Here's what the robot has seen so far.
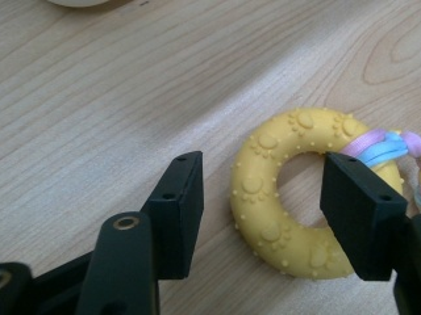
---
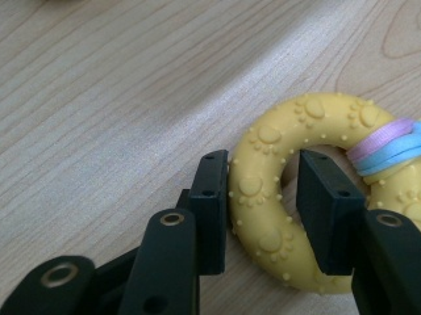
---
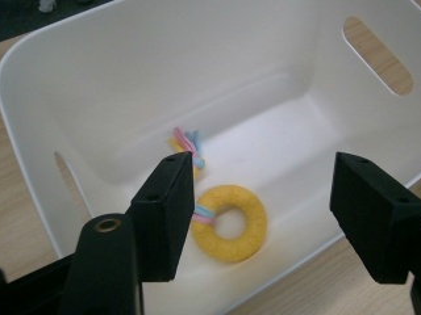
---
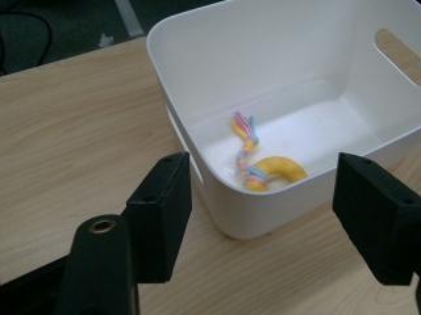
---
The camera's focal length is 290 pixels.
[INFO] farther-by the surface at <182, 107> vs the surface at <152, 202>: 9.8 in.
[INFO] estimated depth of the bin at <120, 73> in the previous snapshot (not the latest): 8.6 in.
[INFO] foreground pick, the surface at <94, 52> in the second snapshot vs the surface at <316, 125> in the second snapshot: The surface at <316, 125> in the second snapshot.
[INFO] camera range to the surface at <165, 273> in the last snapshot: 3.1 in.
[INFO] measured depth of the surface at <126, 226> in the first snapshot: 2.7 in.
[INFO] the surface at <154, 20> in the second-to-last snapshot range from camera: 7.8 in.
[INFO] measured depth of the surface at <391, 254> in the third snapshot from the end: 2.1 in.
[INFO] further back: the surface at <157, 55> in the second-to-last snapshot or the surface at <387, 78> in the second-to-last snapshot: The surface at <387, 78> in the second-to-last snapshot.
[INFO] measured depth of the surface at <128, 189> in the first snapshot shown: 5.1 in.
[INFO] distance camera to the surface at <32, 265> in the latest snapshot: 11.4 in.
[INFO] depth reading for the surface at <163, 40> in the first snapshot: 5.9 in.
